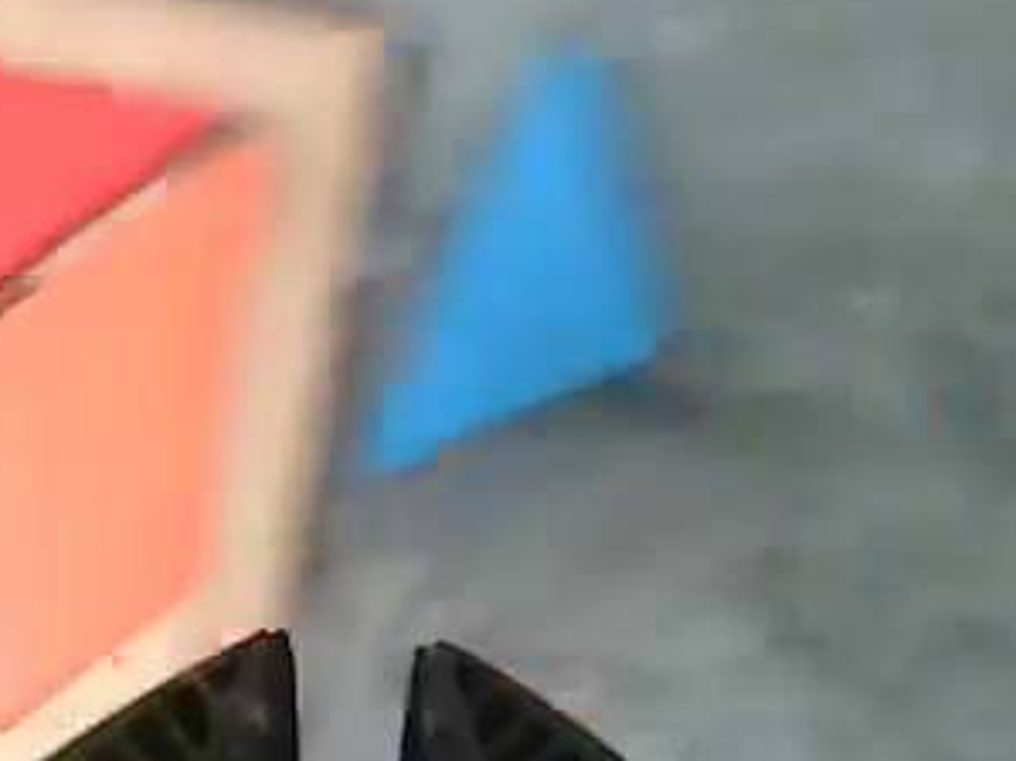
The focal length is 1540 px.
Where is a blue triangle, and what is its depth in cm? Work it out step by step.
Position in the image: (538, 287)
Edges: (445, 243), (658, 342)
Size in pixels = √((658 - 445)² + (342 - 243)²) = 235 px
Actual size ≈ 2.4 cm
Distance = focal length · actual size / size in pixels = 1540 · 2.4 / 235 = 15.7 cm
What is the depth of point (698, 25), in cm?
16.2
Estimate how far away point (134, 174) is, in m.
0.158
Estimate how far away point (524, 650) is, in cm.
17.2
